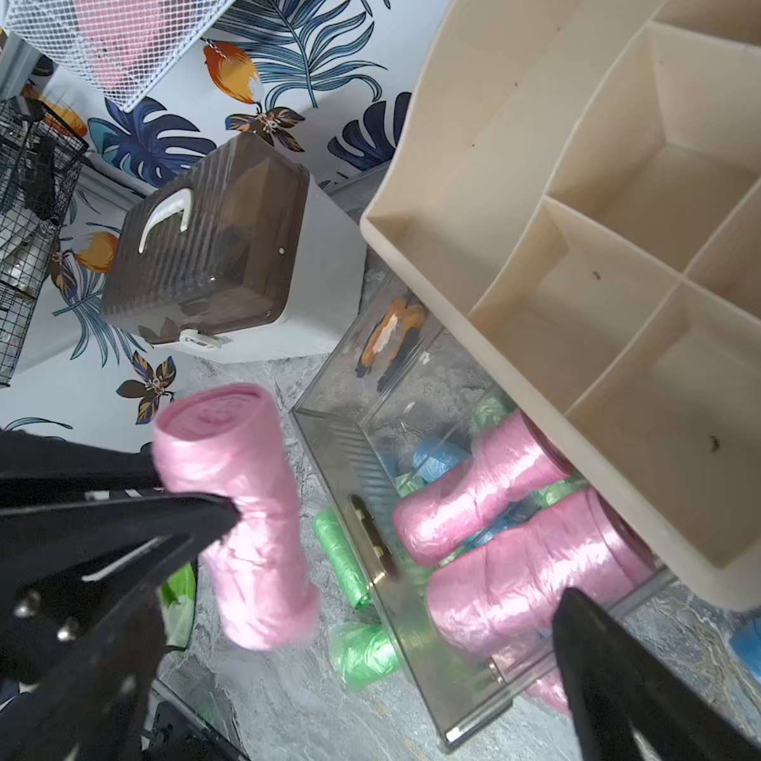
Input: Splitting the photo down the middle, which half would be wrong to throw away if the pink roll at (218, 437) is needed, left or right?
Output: left
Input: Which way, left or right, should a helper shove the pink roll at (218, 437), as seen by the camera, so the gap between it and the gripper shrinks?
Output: right
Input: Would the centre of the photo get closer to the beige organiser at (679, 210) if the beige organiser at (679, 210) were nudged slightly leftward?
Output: yes
